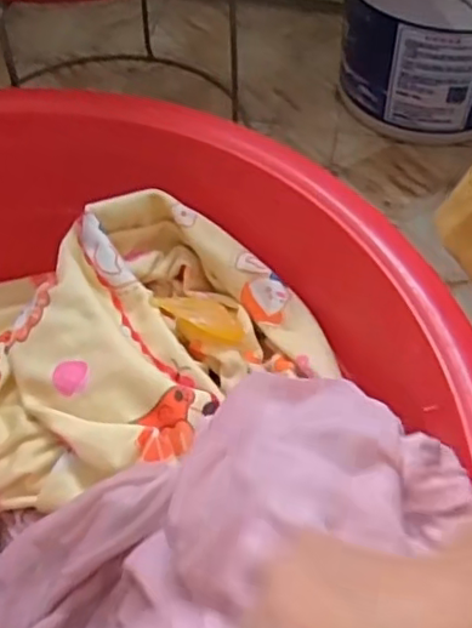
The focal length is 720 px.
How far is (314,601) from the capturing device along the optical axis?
0.883ft

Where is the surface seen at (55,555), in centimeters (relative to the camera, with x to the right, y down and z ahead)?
(-11.7, 15.5, 48.3)

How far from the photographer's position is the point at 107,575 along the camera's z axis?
0.477m

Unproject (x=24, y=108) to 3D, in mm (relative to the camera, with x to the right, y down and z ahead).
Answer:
(-179, -174, 595)

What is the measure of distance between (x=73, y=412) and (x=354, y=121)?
57.8 cm

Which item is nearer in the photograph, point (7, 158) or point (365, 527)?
point (365, 527)

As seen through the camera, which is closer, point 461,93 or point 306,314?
point 306,314

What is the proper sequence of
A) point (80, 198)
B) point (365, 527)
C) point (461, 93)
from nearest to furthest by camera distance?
point (365, 527)
point (80, 198)
point (461, 93)

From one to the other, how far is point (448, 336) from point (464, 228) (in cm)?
7.7

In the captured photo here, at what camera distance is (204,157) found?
59.5 cm

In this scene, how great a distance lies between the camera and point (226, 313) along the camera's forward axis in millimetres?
587

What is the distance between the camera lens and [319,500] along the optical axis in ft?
1.179

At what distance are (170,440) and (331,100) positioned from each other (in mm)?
611

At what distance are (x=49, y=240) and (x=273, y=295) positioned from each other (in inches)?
9.44

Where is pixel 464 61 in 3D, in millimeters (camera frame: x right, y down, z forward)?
(256, -284, 796)

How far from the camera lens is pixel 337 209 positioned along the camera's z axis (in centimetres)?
54.0

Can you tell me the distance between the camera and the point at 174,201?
23.27 inches

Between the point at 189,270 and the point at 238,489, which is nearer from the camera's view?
the point at 238,489

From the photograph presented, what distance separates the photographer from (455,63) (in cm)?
79.8

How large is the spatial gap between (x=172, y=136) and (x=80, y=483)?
0.932 ft

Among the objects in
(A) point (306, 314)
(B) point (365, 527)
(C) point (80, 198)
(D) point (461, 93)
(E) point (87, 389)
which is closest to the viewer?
(B) point (365, 527)

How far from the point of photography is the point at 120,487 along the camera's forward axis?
46.7 centimetres

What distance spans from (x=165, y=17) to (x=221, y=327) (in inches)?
26.83
